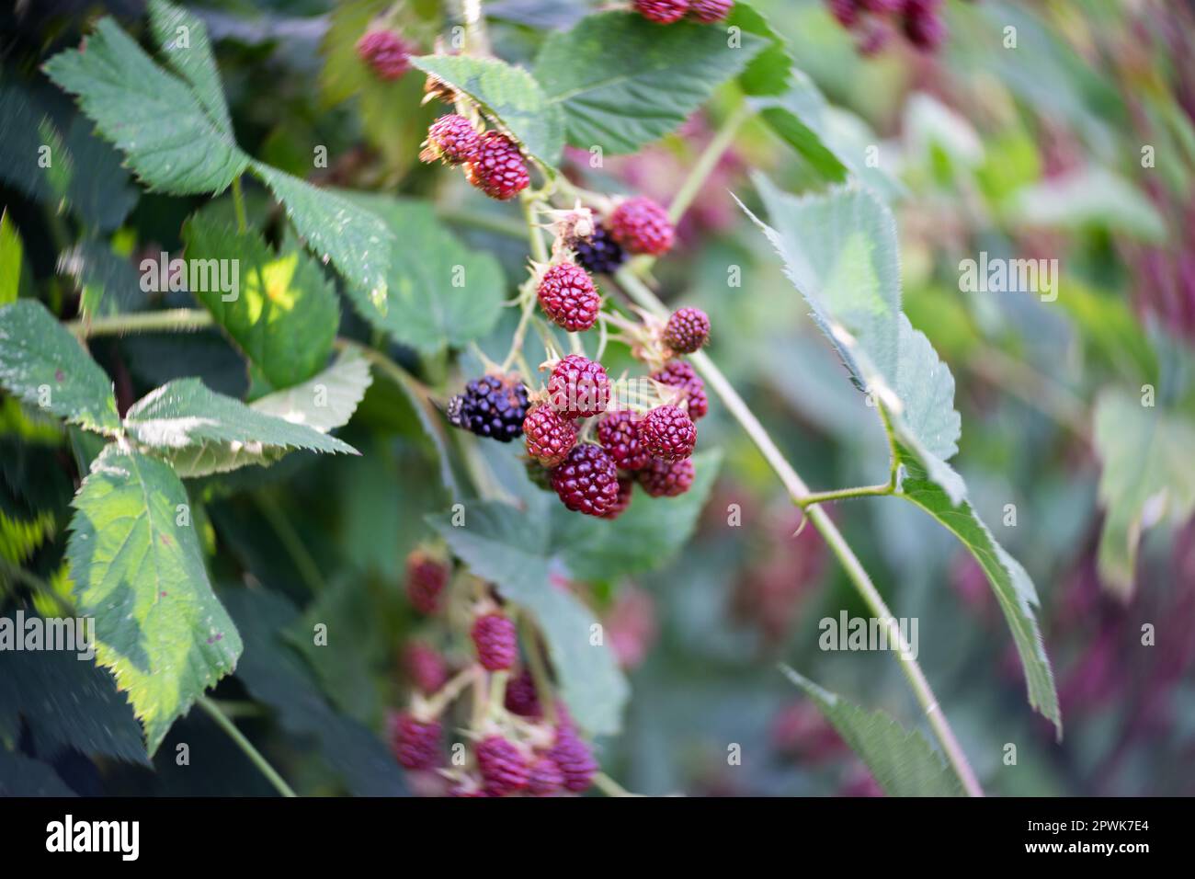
Measure the berry stem seen at (825, 530) to the cluster of berries seen at (505, 730), straight line. In centimeters, please.
About 11.4 centimetres.

Measure the ripe black blackberry seen at (490, 408) to the unripe red blackberry seen at (586, 481), straight line. In centimeters, please.
About 3.4 centimetres.

Measure point (491, 402) to point (261, 668), straight line. In centimeters, please.
About 12.0 centimetres.

Measure point (346, 151) to point (336, 719), straight line. In centimeters, please.
About 17.9 centimetres.

Which lies at a shorter distance from the camera: the unripe red blackberry seen at (586, 481) or the cluster of berries seen at (505, 730)?
The unripe red blackberry.

Let me know the depth of the berry stem seen at (825, 530). In centimeters, please.
About 40.3 centimetres.

distance camera the ripe black blackberry seen at (490, 408)
In centimeters, please.
About 38.6 centimetres.

Has point (491, 402) got more than 18 centimetres of space between it and the camera? Reply YES or NO.
YES.

